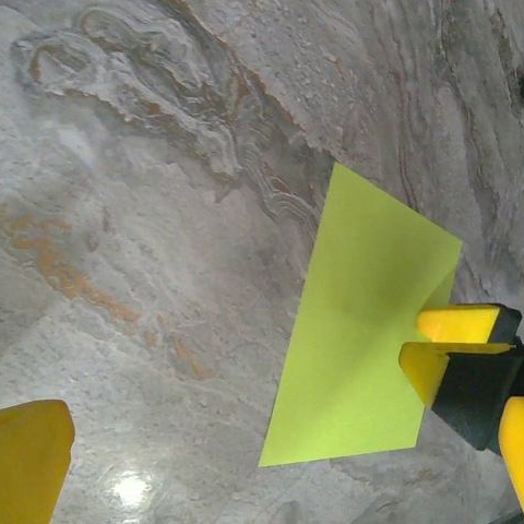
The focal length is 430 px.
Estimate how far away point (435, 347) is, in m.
0.26
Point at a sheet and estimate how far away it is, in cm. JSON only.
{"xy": [366, 328], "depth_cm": 30.8}
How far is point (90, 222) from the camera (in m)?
0.17
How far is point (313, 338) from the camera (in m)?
0.27
